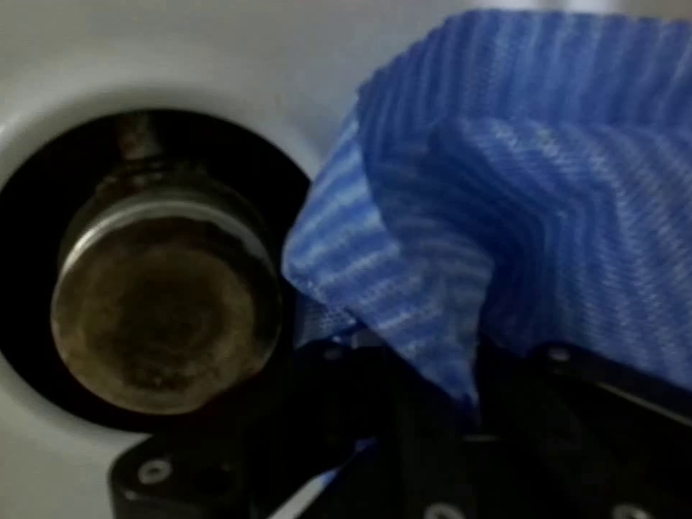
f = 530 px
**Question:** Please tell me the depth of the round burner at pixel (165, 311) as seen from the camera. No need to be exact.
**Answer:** 13 cm

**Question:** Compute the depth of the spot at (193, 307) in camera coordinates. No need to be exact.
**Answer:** 13 cm

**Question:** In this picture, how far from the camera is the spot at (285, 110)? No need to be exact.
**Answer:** 14 cm

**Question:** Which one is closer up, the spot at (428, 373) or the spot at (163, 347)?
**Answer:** the spot at (428, 373)

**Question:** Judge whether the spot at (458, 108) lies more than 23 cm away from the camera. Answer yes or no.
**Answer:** no

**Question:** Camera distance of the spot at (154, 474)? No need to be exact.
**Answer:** 8 cm

